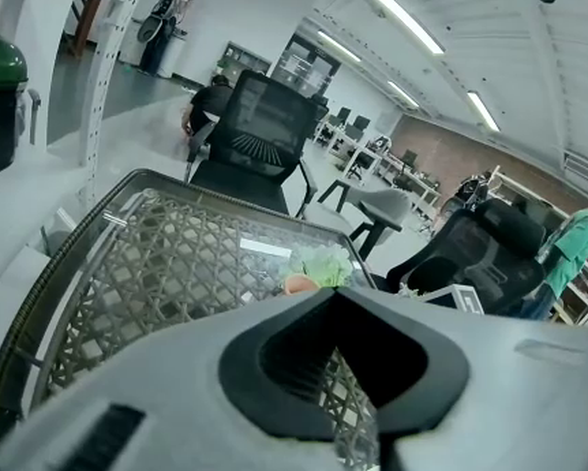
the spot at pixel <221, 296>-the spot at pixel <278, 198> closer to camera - the spot at pixel <221, 296>
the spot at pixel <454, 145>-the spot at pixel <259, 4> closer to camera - the spot at pixel <259, 4>
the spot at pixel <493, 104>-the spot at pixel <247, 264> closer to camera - the spot at pixel <247, 264>
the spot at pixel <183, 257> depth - 35 cm
